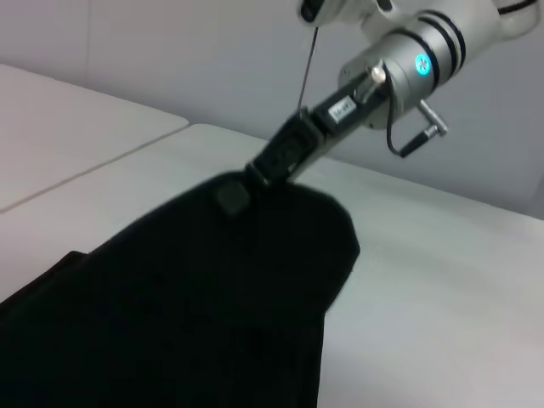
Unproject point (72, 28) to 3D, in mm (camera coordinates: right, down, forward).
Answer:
(-317, -293, 858)

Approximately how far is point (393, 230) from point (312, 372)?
11.72 inches

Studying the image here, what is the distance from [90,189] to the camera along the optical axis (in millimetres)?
546

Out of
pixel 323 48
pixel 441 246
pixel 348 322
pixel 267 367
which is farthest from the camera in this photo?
pixel 323 48

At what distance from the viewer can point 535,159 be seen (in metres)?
0.74

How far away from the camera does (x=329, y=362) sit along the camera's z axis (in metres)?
0.37

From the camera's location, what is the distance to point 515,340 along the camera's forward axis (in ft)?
1.46

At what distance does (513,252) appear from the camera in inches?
24.39

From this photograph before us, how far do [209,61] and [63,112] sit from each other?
23.4 cm

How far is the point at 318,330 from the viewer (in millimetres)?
378

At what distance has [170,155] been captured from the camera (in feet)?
2.24

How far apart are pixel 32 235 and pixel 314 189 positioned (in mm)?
353

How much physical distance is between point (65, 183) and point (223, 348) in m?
0.31

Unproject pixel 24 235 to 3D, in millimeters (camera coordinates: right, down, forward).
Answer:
(-206, 24, 446)

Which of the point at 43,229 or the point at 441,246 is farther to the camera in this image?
the point at 441,246

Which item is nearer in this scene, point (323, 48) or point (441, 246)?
point (441, 246)

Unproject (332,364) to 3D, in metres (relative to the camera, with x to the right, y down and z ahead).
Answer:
(0.048, 0.113, 0.372)

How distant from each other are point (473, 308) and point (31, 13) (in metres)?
0.81

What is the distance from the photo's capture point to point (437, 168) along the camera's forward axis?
784 mm

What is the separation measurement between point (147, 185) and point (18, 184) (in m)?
0.13

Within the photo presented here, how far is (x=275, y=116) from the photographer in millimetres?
827

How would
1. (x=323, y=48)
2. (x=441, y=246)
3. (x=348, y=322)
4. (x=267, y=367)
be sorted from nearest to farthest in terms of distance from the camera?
1. (x=267, y=367)
2. (x=348, y=322)
3. (x=441, y=246)
4. (x=323, y=48)
